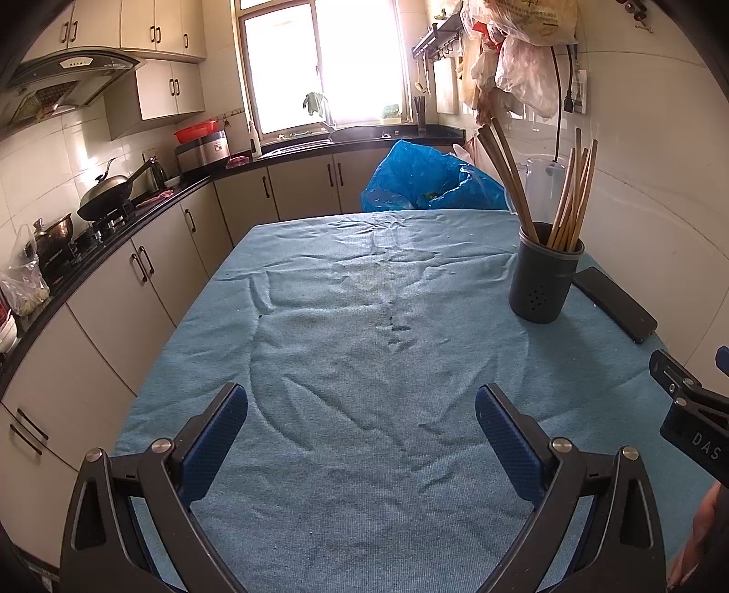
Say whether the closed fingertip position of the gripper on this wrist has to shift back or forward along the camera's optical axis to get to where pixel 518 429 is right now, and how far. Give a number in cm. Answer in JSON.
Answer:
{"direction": "back", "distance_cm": 5.5}

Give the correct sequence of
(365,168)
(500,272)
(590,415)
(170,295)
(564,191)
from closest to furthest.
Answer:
(590,415) → (564,191) → (500,272) → (170,295) → (365,168)

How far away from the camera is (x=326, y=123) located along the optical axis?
1536 millimetres

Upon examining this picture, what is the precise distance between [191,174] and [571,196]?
5.852 ft

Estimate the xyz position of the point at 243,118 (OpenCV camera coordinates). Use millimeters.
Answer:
(-869, -1362, 1576)

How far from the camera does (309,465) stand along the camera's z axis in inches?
7.74

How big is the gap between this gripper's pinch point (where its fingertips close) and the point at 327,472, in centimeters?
11.7

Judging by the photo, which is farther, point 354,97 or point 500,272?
point 354,97

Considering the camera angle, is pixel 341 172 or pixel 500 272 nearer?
pixel 500 272

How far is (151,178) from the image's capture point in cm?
127.7

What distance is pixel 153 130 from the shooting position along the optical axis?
1.24 m

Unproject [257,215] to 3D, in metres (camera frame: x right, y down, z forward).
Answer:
(-0.627, -0.533, 1.532)

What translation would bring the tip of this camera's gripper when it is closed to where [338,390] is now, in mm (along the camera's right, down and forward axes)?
(-22, 46, 126)

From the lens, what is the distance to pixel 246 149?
1.72 meters

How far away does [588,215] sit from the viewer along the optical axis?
19.49 inches

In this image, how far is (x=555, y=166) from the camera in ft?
1.28

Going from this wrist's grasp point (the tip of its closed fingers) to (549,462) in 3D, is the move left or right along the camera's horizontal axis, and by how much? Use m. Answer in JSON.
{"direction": "right", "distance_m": 0.054}

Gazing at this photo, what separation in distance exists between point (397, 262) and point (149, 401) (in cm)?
39.7

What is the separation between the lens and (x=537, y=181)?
414mm

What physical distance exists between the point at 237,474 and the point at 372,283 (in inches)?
11.34

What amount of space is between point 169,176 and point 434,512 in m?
2.20

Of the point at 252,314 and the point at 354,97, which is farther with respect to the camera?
the point at 354,97

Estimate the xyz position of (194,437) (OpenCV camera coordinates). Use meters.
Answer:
(-0.054, 0.042, 0.071)

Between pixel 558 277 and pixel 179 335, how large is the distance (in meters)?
0.48

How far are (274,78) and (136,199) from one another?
1.29 m

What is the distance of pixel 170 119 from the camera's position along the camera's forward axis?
4.008 feet

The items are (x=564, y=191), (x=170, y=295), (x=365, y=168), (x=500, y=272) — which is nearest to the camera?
(x=564, y=191)
